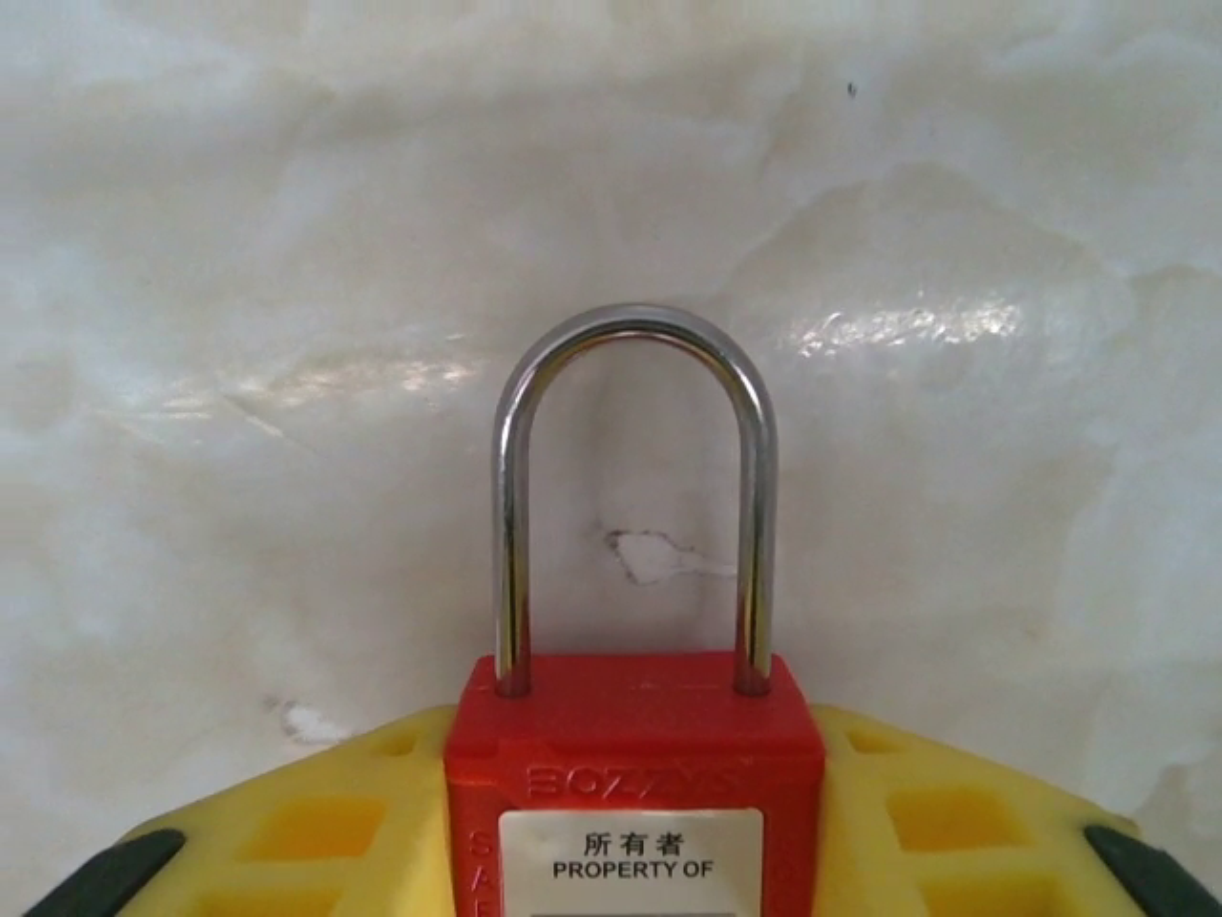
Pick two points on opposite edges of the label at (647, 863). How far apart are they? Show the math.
True size ≈ 2.7 cm
Edges: (503, 863), (760, 863)
Apparent size = 760 − 503 = 257 px
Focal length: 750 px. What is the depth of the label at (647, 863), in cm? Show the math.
Distance from the camera = focal length × true size / apparent size = 750 × 2.7 / 257 = 7.9 cm
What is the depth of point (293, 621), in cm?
9.9
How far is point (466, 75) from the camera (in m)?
0.086
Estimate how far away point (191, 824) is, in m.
0.064
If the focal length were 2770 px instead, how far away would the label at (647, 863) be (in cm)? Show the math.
Distance from the camera = focal length × true size / apparent size = 2770 × 2.7 / 257 = 29.1 cm
